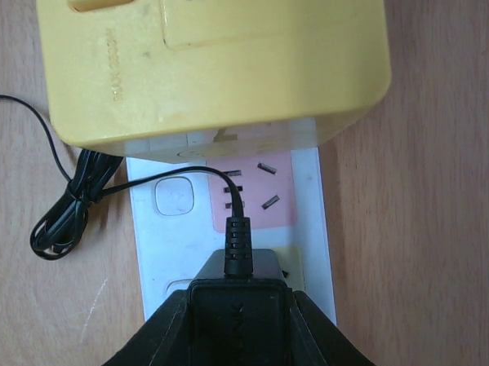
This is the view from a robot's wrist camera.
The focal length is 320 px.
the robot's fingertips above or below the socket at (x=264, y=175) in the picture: Below.
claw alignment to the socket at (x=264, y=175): 0.4 inches to the right / 0.9 inches up.
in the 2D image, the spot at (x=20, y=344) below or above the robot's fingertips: Below.
